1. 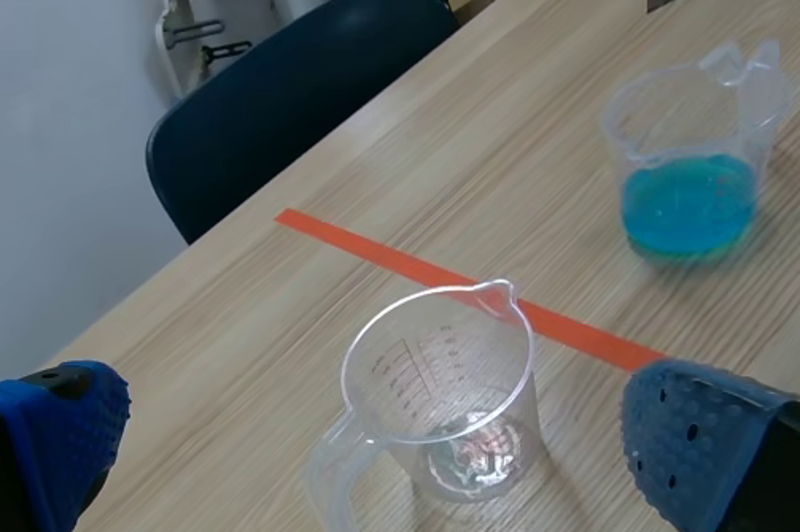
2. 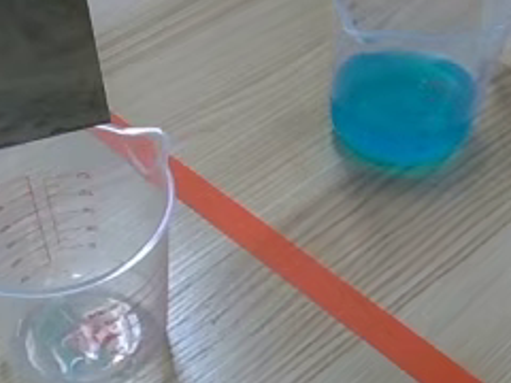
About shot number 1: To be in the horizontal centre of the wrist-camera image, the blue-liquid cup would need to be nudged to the left.
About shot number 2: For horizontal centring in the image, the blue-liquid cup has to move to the left.
